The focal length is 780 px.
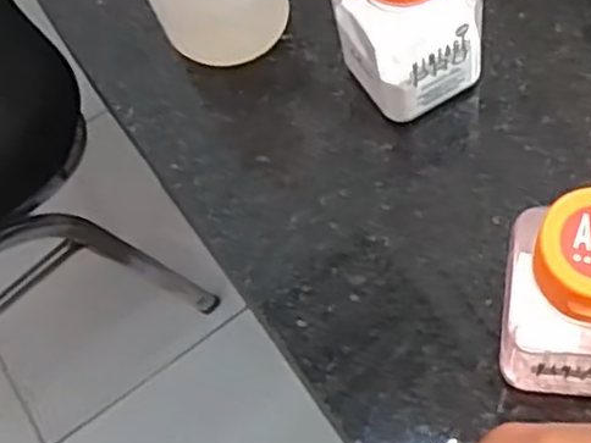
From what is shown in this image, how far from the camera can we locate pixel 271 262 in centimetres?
26.8

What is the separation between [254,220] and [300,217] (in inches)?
0.62

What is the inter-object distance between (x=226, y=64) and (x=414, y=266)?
109mm

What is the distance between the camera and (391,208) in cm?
26.9

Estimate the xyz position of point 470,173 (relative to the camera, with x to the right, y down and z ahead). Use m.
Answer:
(0.061, -0.016, 0.267)

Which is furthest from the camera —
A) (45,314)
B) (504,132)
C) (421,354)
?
(45,314)

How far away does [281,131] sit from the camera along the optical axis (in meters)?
0.292

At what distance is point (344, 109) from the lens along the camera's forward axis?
28.9cm

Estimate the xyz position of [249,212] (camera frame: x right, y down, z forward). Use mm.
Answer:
(-14, -3, 278)

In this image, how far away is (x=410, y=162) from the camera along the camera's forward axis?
10.83 inches

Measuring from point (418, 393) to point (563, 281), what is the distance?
7.8 centimetres

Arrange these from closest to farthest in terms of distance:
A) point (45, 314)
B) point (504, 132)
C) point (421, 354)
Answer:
1. point (421, 354)
2. point (504, 132)
3. point (45, 314)

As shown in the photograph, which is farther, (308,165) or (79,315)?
(79,315)

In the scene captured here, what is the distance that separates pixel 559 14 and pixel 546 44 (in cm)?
1.6

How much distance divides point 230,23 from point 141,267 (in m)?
0.628

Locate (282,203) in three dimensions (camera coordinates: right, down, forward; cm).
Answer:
(-0.3, -0.7, 27.8)

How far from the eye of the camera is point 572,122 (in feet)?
0.876

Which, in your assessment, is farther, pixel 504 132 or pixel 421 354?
pixel 504 132

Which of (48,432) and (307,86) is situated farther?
(48,432)

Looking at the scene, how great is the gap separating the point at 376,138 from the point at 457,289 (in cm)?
6.5

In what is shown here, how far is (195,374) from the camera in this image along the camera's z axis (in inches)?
43.81

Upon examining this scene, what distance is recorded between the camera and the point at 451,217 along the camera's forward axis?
26.2 cm

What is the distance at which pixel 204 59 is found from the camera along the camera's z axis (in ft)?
0.985
